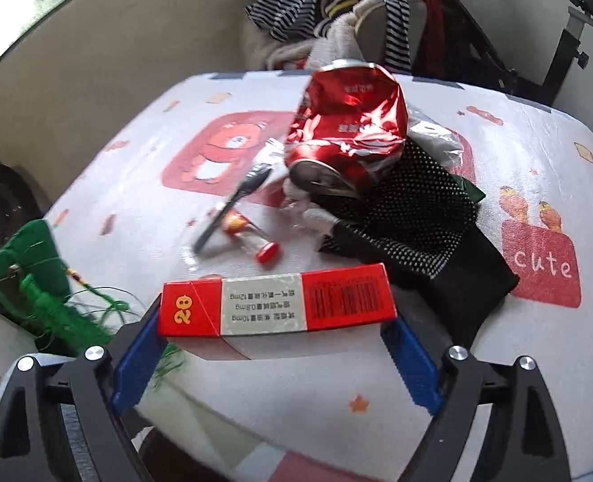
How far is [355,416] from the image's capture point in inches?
5.43

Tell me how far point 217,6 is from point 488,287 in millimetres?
1150

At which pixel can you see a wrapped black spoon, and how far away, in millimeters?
(232,205), 228 millimeters

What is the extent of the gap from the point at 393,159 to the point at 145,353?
0.523 ft

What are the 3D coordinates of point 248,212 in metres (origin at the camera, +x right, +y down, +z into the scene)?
(-0.046, -0.027, 0.257)

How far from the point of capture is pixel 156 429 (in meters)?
0.152

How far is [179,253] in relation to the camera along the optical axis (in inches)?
9.52

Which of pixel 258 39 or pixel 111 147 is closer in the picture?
pixel 111 147

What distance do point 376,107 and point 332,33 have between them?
1.728 feet

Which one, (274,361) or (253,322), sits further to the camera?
(274,361)

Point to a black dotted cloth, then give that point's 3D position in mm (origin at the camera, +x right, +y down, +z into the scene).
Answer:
(420, 223), at (80, -10, 165)

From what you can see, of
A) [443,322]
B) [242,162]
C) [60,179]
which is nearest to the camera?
[443,322]

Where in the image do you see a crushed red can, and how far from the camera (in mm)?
(348, 129), 166 mm

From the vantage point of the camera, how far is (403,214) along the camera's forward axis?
0.166m

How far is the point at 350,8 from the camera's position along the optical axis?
0.495 metres

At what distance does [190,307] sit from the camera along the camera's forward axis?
0.094 metres

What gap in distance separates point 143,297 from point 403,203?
22.6 centimetres

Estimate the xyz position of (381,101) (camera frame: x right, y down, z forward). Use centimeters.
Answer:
(5.9, -9.3, 16.3)

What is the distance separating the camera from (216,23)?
2.526 feet

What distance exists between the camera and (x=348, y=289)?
96 mm

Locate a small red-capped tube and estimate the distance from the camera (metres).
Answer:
(250,237), 0.232 metres

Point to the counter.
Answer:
(545, 152)
